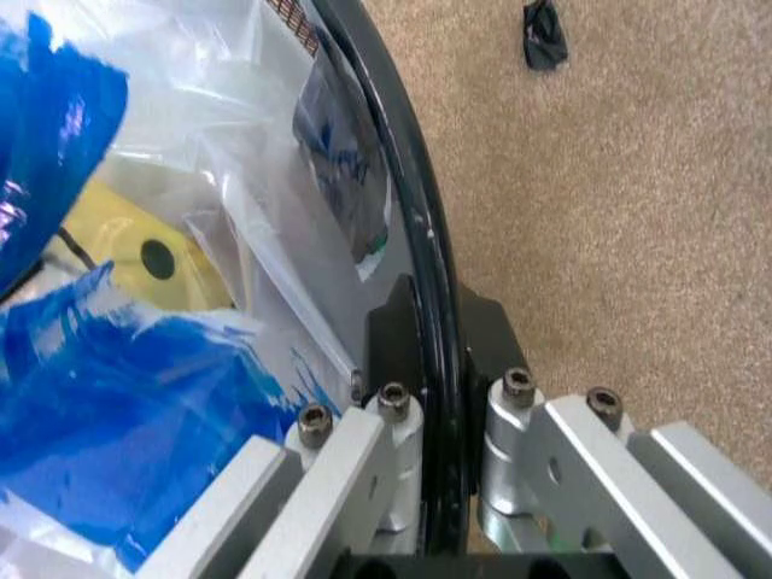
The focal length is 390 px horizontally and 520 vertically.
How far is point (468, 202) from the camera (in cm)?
37.4
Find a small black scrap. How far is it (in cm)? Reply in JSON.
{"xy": [545, 47], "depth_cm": 35.3}
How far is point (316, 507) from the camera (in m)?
0.063
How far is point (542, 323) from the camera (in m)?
0.339
